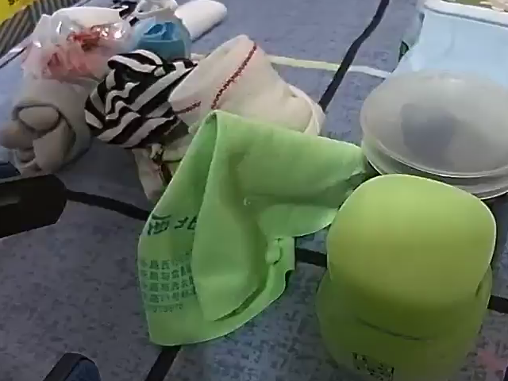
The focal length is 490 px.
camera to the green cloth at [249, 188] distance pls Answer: 0.167 m.
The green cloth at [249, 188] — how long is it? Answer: 0.094 m.
